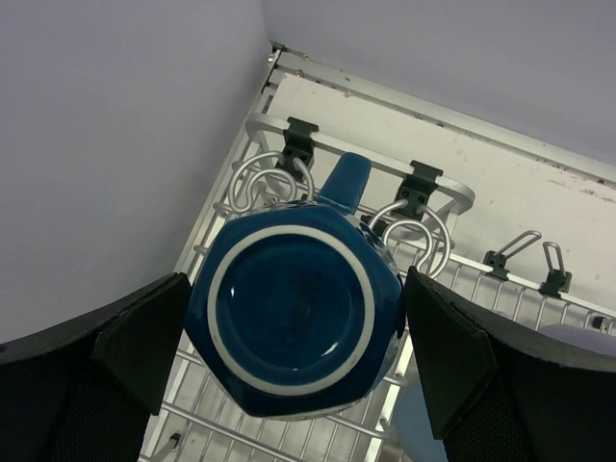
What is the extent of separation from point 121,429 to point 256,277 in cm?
5.4

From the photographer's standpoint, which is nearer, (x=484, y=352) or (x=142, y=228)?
(x=484, y=352)

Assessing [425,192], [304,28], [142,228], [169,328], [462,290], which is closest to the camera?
[169,328]

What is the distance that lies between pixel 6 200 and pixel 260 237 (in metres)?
0.233

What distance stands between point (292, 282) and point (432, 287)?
0.049m

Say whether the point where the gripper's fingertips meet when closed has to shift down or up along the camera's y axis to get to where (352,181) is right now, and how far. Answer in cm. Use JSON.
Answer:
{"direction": "up", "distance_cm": 4.7}

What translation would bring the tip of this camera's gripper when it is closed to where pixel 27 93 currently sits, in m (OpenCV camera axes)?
(-0.171, -0.112, 0.084)

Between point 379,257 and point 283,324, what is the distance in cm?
3.4

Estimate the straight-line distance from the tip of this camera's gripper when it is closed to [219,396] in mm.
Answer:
343

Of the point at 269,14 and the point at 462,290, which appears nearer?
the point at 462,290

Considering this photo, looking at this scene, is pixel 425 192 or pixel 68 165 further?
pixel 68 165

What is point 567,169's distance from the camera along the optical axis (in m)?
0.476

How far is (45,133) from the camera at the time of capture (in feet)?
0.833

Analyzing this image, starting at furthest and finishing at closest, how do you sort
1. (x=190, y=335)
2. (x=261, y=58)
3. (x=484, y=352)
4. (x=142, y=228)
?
(x=261, y=58) > (x=142, y=228) > (x=190, y=335) > (x=484, y=352)

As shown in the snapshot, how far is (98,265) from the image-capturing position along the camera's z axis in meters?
0.358

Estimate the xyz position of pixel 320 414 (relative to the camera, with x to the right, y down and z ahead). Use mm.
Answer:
(2, 53, 109)

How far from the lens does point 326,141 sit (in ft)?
0.751

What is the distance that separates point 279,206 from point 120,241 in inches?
12.34

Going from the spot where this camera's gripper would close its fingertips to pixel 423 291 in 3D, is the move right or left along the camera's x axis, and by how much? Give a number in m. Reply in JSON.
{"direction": "right", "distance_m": 0.045}

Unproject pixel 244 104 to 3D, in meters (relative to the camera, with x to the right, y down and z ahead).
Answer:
(-0.096, -0.179, 0.517)

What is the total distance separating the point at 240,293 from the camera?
4.26 inches

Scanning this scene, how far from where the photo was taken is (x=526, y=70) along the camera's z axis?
403 millimetres

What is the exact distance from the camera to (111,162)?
0.324 m

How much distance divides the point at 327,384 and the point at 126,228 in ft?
1.120

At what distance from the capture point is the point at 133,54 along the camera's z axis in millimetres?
301

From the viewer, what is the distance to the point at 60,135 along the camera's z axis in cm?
26.5

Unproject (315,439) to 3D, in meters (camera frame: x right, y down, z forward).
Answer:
(0.001, 0.231, 0.420)
